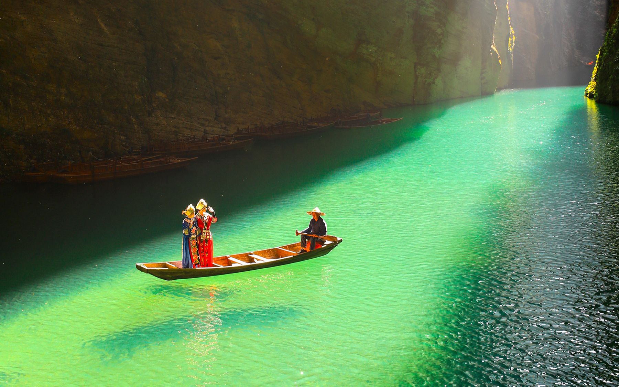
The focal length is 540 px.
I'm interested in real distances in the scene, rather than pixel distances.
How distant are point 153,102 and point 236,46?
43.6ft

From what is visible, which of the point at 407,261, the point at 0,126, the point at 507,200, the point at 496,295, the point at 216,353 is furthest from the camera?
the point at 0,126

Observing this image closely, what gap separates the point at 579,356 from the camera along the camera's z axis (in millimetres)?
11000

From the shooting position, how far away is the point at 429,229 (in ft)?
65.6

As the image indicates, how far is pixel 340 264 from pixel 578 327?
7.11m

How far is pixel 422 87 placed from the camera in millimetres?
74875

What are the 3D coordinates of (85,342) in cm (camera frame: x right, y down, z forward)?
(-521, 346, 1258)

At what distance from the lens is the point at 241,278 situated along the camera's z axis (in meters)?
15.9

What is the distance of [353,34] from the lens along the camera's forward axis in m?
65.4

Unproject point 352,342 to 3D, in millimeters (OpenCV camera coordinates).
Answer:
(956, 3318, 12078)

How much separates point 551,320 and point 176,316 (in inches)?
354

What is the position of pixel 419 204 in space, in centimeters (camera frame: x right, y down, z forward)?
(481, 48, 2366)

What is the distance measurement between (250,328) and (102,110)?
2866 centimetres

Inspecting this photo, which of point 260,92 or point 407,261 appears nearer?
point 407,261

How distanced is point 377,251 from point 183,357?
26.8ft

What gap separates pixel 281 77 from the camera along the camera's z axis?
5634 cm

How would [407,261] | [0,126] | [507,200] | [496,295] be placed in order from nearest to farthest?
[496,295] → [407,261] → [507,200] → [0,126]

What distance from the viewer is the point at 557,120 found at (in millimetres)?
47875

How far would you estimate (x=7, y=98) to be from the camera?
3222cm

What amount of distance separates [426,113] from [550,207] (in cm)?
4296

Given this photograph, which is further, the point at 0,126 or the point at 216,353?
the point at 0,126

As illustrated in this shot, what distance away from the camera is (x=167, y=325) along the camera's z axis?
516 inches

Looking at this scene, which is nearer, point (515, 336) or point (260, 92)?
point (515, 336)
